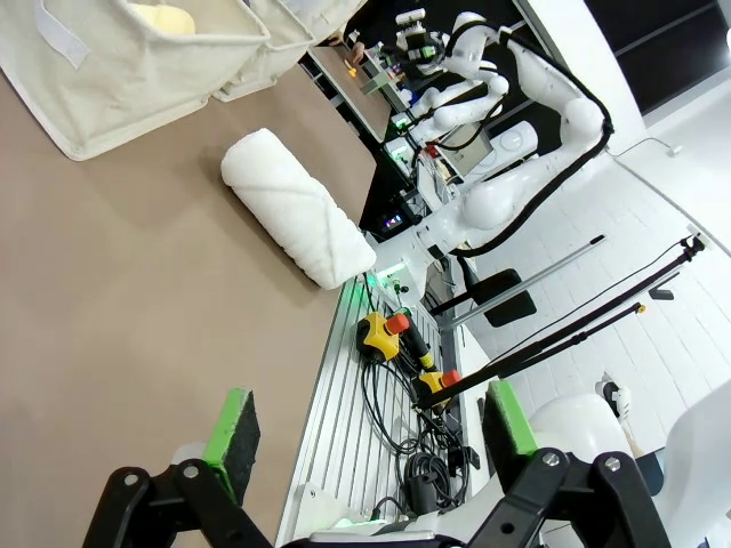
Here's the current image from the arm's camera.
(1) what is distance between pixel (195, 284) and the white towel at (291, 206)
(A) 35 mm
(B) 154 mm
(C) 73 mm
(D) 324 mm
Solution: B
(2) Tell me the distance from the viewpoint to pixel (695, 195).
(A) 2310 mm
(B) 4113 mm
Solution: A
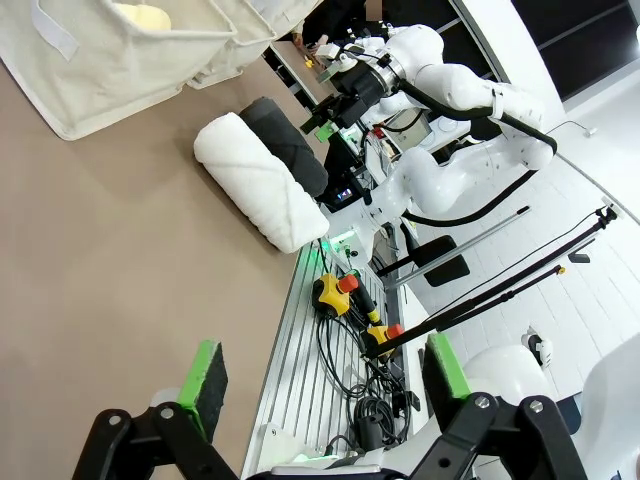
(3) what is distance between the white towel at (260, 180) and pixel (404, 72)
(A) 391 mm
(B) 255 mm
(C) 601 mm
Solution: A
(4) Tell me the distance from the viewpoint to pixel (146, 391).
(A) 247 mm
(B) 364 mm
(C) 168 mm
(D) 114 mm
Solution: A
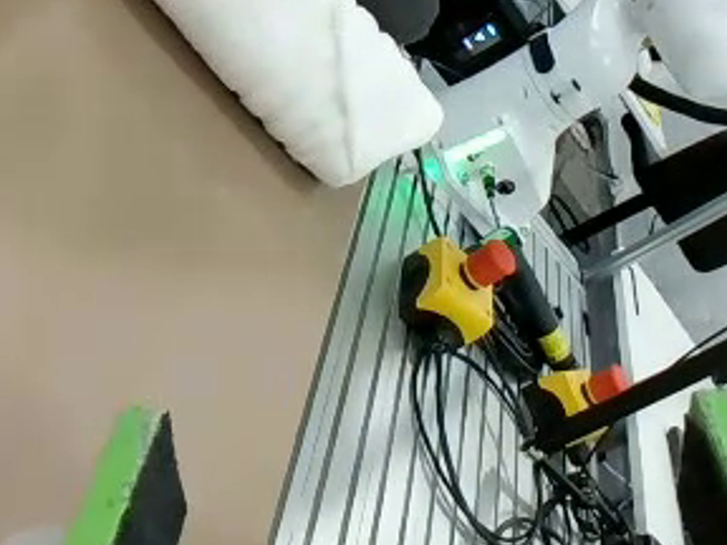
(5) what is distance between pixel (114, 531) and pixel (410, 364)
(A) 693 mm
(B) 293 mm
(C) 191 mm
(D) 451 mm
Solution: A
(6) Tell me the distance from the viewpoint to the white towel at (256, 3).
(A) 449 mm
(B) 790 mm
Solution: A
